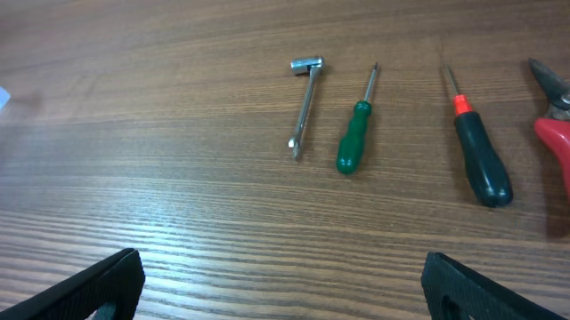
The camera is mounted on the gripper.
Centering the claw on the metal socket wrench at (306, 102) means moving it 2.2 centimeters right and 0.4 centimeters up.
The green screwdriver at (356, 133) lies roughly 15.9 centimeters from the fingertips.
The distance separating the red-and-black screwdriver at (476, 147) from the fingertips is 17.9 centimeters.
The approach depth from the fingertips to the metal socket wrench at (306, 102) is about 20.6 centimeters.
